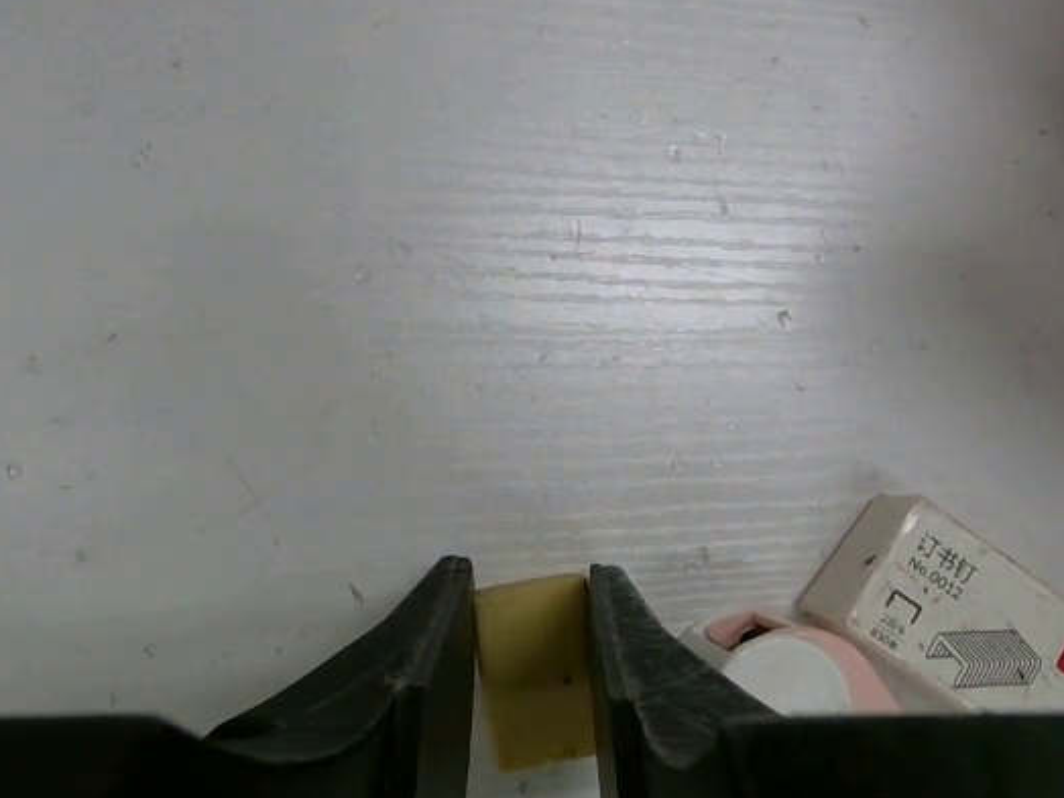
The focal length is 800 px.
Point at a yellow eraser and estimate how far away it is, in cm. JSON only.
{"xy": [534, 623], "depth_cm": 13.9}
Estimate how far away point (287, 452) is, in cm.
14.9
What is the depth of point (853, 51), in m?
0.162
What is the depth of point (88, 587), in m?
0.145
